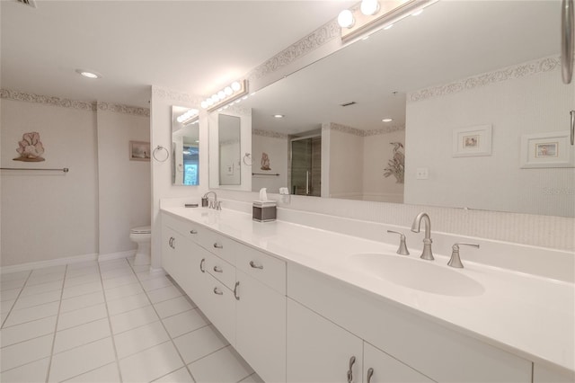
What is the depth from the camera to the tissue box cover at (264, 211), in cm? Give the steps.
Opposite edges: (252, 211), (276, 211)
Physical size across the view: about 19.2 cm
Apparent size = 276 - 252 = 24 px
Focal length: about 240 px
Distance = focal length * physical size / apparent size = 240 * 19.2 / 24 = 192.0 cm
